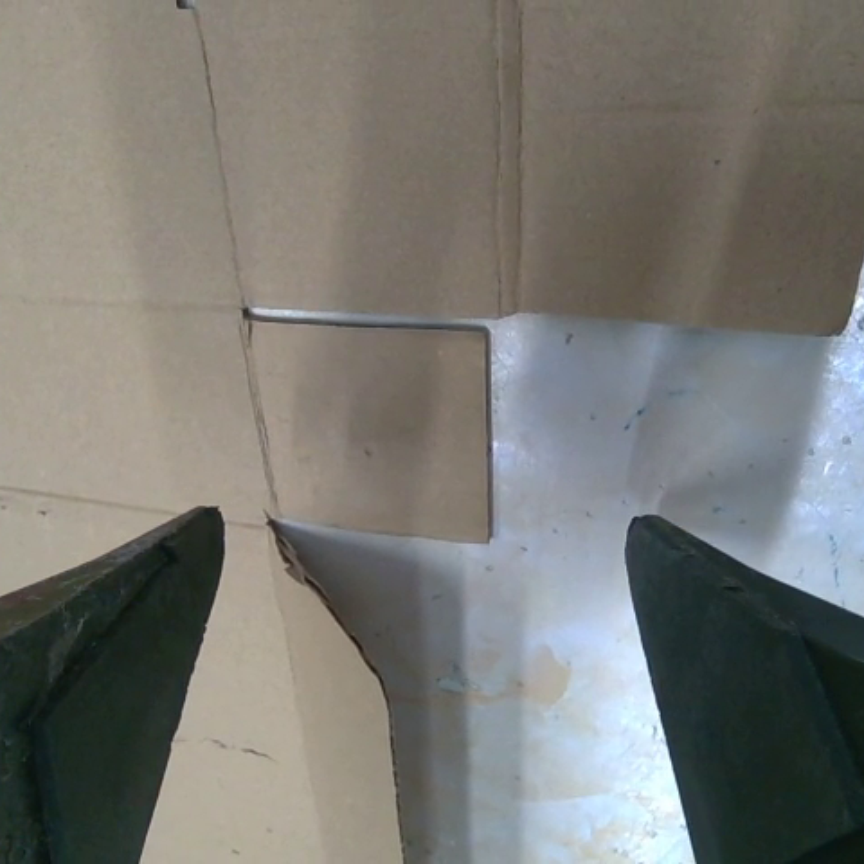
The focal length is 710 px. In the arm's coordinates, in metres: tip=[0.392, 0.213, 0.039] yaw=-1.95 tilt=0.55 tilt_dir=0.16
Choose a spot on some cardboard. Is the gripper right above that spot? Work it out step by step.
Cardboard: pixel (375, 413)
Where the gripper would land: (445, 487)
Gap right in the picture ≈ -0.018 m
Gap up in the picture ≈ 0.018 m
Picture right, in the arm's axes = (cos(yaw), sin(yaw)) = (cos(-1.95), sin(-1.95)) = (-0.370, -0.929)
Picture up, in the arm's axes = (-sin(yaw), cos(yaw)) = (0.929, -0.370)
Move = gap right × picture right + gap up × picture up = -0.018 × (-0.370, -0.929) + 0.018 × (0.929, -0.370) = (0.023, 0.010) m
New position = tip + move = (0.392, 0.213) + (0.023, 0.010) = (0.415, 0.223) m
Distance to move = √(0.023² + 0.010²) = 0.025 m
Lined up (within 0.02 m)? 0.025 ≥ 0.02, so no
